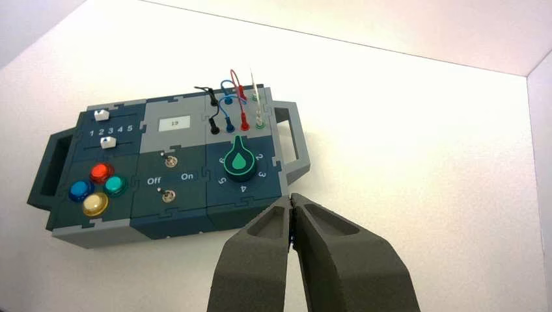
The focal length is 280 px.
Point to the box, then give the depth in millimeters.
(98, 237), 375 millimeters
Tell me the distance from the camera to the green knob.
The depth is 367 millimeters.
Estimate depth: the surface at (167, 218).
Roughly 357 millimeters from the viewpoint.
